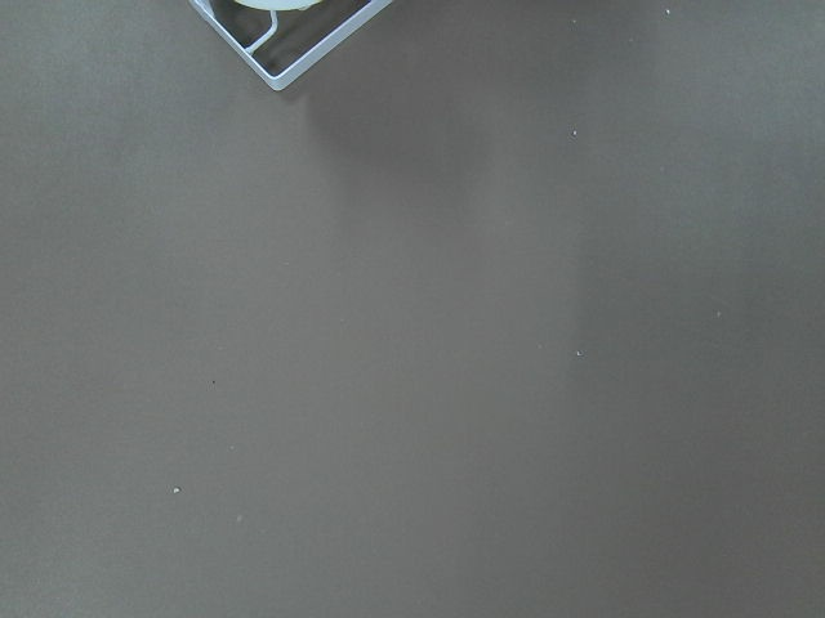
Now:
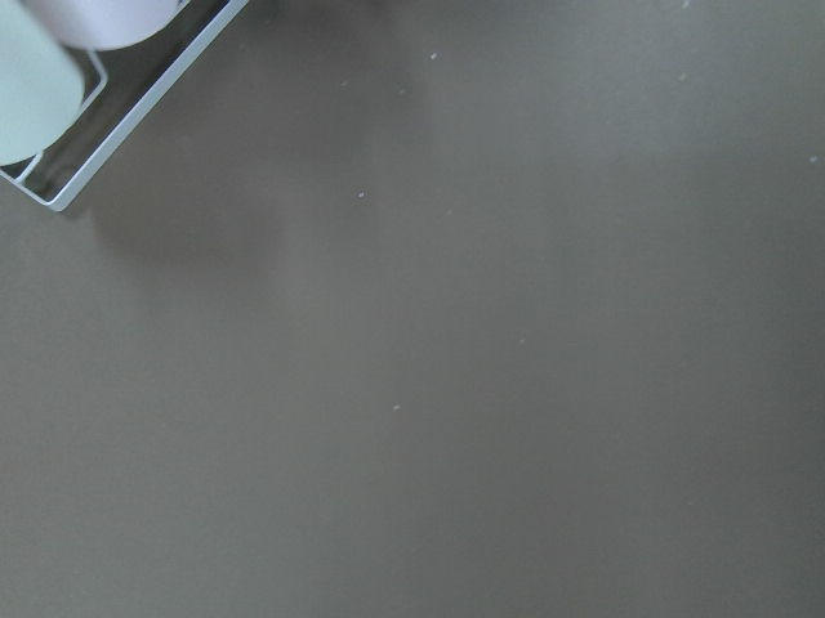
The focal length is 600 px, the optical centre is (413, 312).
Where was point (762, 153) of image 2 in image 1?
out of view
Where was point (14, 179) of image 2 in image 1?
[244, 48]
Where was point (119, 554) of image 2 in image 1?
[274, 441]
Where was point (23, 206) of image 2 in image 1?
[244, 78]
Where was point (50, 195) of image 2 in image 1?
[274, 71]
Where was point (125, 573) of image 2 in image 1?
[277, 462]
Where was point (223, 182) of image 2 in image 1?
[440, 94]
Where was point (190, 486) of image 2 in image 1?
[356, 388]
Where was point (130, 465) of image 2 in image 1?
[302, 354]
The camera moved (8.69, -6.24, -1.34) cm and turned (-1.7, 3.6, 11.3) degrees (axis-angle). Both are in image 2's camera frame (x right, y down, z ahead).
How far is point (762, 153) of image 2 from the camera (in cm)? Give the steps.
Same point in image 1: out of view, so can't triangulate
Estimated depth: about 43.2 cm
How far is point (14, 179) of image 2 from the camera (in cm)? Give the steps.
Same point in image 1: (244, 48)
Lens distortion: small
With the camera's turn undone = (244, 48) rotated by (1.7, -3.6, -11.3) degrees = (148, 64)
Parallax in x = 148 - 14 = 134 px
Pixels from centre = 148 - 413 = -265 px
Depth = (focal length * move right - pixels from centre * move ahead) / parallax = (600 * 8.69 - (-265) * (-1.34)) / 134 = (5214 - 355.1) / 134 = 4858.9 / 134 = 36.3 cm
